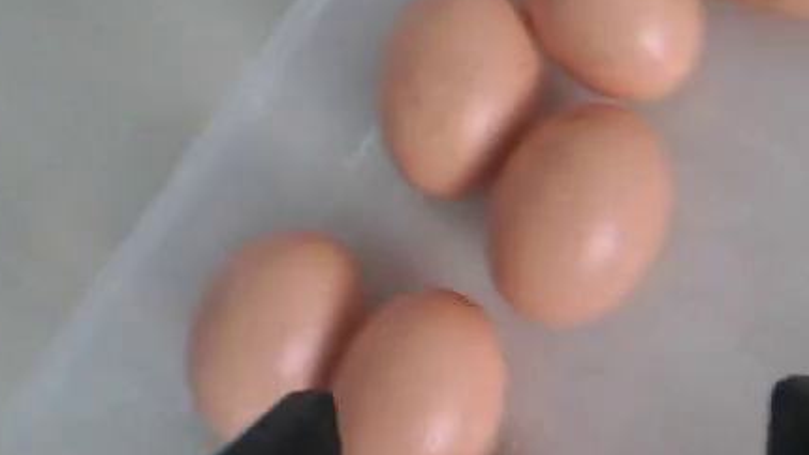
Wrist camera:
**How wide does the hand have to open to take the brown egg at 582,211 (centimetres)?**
~4.5 centimetres

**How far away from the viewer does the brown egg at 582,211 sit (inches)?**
~8.5 inches

